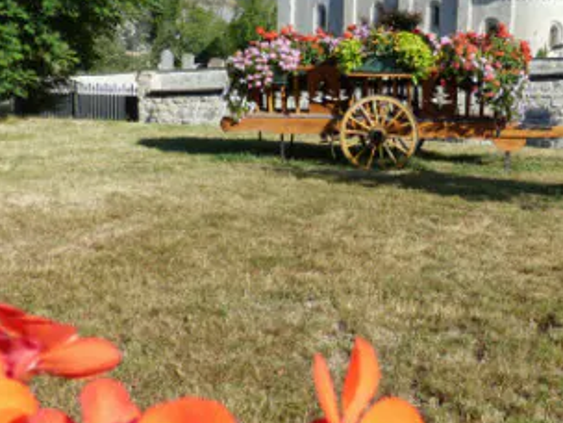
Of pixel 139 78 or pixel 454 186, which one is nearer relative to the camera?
pixel 454 186

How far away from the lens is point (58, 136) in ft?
54.2

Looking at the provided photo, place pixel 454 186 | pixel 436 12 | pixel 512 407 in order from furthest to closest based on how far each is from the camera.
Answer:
1. pixel 436 12
2. pixel 454 186
3. pixel 512 407

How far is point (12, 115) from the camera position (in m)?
22.1

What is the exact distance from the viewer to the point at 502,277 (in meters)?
5.21

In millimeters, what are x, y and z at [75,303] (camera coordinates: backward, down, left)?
(-4838, 565, 1243)

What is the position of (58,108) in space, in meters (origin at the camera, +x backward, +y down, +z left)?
(-23.35, -2.97, 6.39)

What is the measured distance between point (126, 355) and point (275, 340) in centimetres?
75

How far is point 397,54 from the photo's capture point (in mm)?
10554

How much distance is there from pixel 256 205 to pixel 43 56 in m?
13.5

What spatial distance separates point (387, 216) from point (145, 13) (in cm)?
1689

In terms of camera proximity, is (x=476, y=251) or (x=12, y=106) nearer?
(x=476, y=251)

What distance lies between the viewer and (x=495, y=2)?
46558mm

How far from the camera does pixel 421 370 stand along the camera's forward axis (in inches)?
142

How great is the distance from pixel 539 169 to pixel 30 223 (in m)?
7.33

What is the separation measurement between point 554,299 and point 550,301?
6 centimetres

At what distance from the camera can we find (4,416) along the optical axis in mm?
547

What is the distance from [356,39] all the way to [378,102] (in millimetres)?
931

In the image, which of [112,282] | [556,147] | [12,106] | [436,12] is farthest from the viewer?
[436,12]

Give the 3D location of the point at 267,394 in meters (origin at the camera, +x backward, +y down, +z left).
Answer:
(-3.33, 0.80, 0.05)

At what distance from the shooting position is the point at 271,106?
11588mm

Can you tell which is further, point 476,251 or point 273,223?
point 273,223

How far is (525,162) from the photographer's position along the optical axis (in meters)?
12.3
